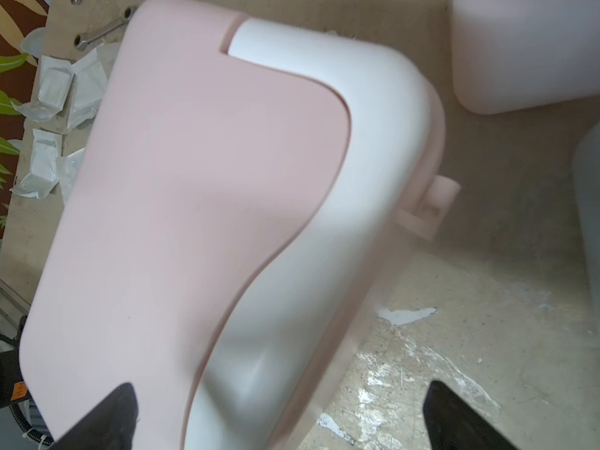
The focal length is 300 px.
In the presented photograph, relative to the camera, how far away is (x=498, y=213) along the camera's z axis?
0.688ft

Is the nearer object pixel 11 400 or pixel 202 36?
pixel 202 36

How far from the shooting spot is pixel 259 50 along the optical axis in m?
0.109

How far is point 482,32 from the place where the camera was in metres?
0.136

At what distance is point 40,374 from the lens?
151mm

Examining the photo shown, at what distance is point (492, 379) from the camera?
0.666ft

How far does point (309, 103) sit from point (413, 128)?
3.3 centimetres

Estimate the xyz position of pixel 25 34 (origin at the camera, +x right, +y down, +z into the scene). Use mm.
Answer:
(-519, -334, 533)

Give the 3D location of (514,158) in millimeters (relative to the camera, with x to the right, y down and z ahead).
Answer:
(138, -40, 209)

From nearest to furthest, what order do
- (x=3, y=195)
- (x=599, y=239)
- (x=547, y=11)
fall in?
1. (x=547, y=11)
2. (x=599, y=239)
3. (x=3, y=195)

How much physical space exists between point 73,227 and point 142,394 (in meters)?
0.088

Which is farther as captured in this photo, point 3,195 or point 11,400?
point 3,195

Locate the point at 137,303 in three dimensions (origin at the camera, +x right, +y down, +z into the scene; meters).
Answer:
(-0.069, 0.031, 0.124)

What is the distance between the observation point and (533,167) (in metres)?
0.205

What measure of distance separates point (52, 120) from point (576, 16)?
61.7 centimetres

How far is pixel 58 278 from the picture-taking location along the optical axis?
0.152 m

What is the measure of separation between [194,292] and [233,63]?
3.20 inches

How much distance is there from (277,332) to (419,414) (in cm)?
17.4

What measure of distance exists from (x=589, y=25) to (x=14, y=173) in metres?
0.803

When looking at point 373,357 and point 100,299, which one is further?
point 373,357

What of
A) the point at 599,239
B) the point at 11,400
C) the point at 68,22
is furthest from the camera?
the point at 68,22

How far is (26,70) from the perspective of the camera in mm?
545

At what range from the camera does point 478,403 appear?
0.672ft
